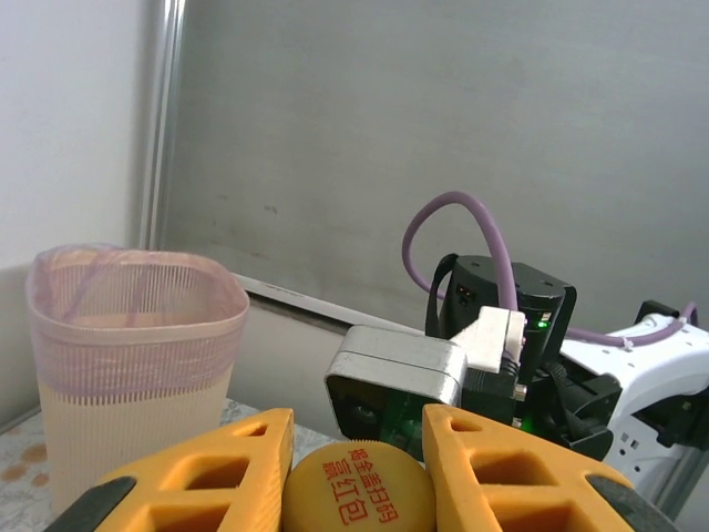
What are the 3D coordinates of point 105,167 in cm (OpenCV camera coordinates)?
(-44.1, -17.7, 78.2)

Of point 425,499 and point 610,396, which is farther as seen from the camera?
point 610,396

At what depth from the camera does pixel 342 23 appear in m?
0.736

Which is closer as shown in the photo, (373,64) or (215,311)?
(215,311)

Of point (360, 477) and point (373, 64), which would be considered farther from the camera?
point (373, 64)

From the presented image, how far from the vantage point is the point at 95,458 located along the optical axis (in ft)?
1.637

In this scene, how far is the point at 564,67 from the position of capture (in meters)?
0.669

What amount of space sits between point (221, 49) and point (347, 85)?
9.86 inches

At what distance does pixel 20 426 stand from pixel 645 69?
1103 millimetres

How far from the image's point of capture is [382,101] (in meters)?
0.752

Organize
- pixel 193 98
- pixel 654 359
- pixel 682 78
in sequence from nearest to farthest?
pixel 654 359, pixel 682 78, pixel 193 98

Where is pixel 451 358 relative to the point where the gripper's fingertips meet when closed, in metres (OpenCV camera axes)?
(0.029, -0.007, 0.038)

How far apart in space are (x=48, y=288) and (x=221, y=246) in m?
0.372

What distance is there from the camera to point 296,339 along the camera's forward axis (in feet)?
3.084

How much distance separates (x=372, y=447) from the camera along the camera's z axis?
0.252ft

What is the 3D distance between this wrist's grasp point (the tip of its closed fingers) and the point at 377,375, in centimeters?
3.6

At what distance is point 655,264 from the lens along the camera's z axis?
70.3 cm

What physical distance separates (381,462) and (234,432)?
0.027 metres

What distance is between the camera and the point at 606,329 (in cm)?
75.0

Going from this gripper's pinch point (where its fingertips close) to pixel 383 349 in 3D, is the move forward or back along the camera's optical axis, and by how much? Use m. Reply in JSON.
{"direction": "forward", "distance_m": 0.044}

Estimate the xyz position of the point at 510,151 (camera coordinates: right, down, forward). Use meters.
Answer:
(0.265, -0.190, 0.719)

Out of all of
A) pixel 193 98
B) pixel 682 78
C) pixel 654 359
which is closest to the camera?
pixel 654 359

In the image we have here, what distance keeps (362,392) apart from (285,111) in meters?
0.751

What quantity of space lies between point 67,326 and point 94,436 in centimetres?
14.1

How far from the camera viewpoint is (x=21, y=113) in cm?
60.8

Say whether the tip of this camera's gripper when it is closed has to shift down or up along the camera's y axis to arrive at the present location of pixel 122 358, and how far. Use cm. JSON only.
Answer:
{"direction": "down", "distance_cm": 6.4}

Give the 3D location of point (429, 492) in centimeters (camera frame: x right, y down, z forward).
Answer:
(1.1, 3.1, 5.9)
